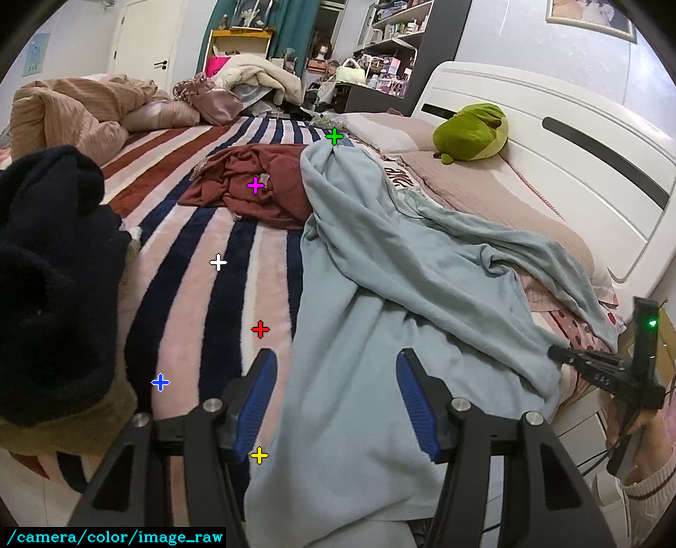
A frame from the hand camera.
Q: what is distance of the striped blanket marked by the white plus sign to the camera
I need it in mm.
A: 261
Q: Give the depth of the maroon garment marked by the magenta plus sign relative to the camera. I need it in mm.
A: 347
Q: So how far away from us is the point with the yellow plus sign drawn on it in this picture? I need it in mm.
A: 136
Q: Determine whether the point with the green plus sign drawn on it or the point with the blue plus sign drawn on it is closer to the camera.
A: point with the blue plus sign drawn on it
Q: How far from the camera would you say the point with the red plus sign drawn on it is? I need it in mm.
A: 211
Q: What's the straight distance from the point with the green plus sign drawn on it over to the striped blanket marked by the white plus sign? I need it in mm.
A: 932
